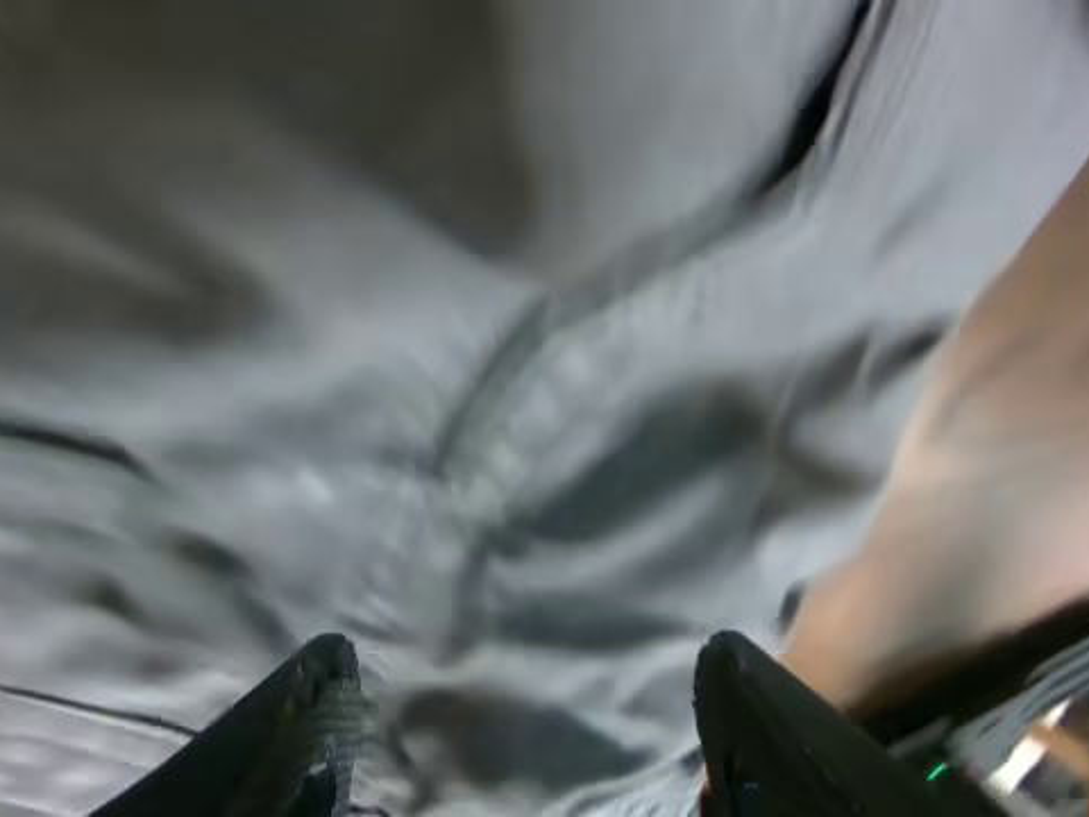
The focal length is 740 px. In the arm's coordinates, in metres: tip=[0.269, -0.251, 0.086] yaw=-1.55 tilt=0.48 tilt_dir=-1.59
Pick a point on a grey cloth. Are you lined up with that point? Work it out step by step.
Grey cloth: at (345, 325)
Going straight down, the gripper lands at: (335, 388)
Error right in the image ≈ 0.004 m
Error up in the image ≈ 0.015 m
Image right, in the arm's axes = (cos(yaw), sin(yaw)) = (cos(-1.55), sin(-1.55)) = (0.021, -1.000)
Image up, in the arm's axes = (-sin(yaw), cos(yaw)) = (1.000, 0.021)
Move = error right * image right + error up * image up = 0.004 * (0.021, -1.000) + 0.015 * (1.000, 0.021) = (0.015, -0.004) m
Target = tip + move = (0.269, -0.251) + (0.015, -0.004) = (0.284, -0.255) m
Distance to move = sqrt(0.015^2 + (-0.004)^2) = 0.016 m
Lined up (within 0.02 m)? 0.016 < 0.02, so yes
